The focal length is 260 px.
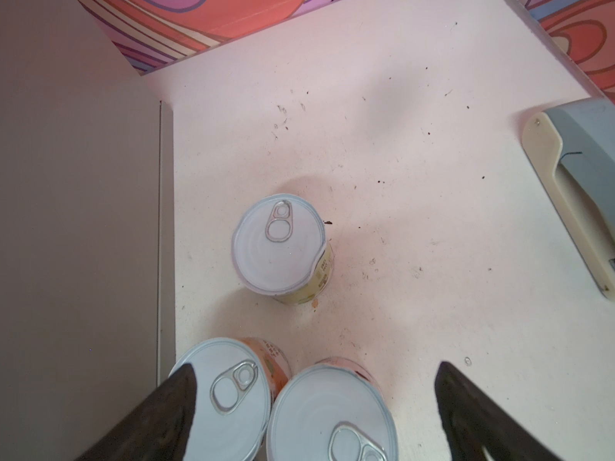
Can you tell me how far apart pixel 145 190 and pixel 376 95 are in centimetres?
27.4

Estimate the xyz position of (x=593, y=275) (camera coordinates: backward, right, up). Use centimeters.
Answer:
(-19.9, 22.4, -3.3)

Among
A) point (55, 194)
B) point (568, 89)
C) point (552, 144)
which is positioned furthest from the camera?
point (568, 89)

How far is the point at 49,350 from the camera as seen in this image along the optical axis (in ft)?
0.500

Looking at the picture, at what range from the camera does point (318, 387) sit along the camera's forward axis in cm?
15.8

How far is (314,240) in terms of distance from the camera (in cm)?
19.1

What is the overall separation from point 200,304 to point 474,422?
239mm

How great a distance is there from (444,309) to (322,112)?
9.35 inches

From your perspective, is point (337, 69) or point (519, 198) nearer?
point (519, 198)

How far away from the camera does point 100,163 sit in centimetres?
22.2

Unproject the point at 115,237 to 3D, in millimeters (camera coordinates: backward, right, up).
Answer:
(-218, -160, -5)

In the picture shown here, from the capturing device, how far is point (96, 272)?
0.193m

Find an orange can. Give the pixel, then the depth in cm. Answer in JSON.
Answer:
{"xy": [228, 390], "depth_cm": 16.7}

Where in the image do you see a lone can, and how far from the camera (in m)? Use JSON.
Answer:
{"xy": [280, 248], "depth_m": 0.195}

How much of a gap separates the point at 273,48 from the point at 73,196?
308 millimetres

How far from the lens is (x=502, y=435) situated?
0.062m

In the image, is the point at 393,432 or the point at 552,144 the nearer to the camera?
the point at 393,432

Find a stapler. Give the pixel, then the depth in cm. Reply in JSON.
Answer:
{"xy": [612, 191], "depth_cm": 17.7}

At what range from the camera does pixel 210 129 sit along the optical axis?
33.6 cm

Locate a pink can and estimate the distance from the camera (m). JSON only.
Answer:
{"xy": [333, 415], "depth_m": 0.152}

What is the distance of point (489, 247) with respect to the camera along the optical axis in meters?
0.223
